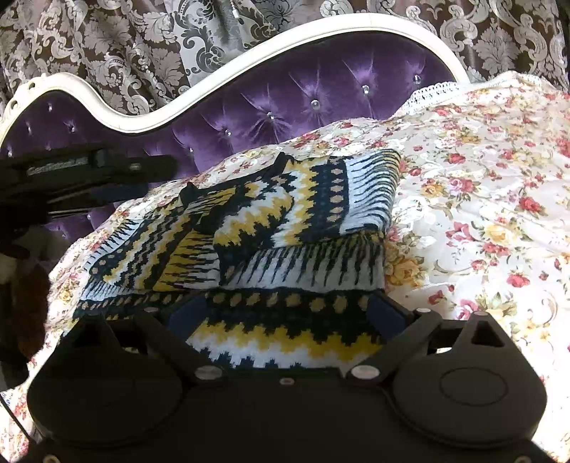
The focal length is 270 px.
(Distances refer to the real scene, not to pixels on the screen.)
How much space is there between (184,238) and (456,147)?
0.32 meters

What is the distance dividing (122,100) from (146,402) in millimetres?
678

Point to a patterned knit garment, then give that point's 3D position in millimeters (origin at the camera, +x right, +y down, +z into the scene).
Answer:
(285, 227), at (-3, -5, 228)

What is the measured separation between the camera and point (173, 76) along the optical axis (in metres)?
0.46

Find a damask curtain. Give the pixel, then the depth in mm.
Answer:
(125, 46), 430 mm

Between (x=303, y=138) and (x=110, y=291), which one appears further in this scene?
(x=303, y=138)

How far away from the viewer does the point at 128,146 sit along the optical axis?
1.720 feet

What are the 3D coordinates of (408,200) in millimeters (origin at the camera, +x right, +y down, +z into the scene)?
(102, -29, 210)

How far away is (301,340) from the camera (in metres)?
0.14

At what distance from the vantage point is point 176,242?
27.5cm

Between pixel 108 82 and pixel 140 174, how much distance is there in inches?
22.63

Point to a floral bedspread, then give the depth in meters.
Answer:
[481,198], 0.175 meters

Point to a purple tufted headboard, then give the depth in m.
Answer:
(302,103), 0.419 m

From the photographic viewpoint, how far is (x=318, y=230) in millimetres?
206

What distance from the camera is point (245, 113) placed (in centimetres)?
44.3

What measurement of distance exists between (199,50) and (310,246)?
450 millimetres

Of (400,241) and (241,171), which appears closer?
(400,241)

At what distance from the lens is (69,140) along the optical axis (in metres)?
0.48

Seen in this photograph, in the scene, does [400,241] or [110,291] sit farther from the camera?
[110,291]

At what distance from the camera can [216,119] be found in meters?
0.46

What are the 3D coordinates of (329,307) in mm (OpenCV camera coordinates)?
(25, 44, 155)
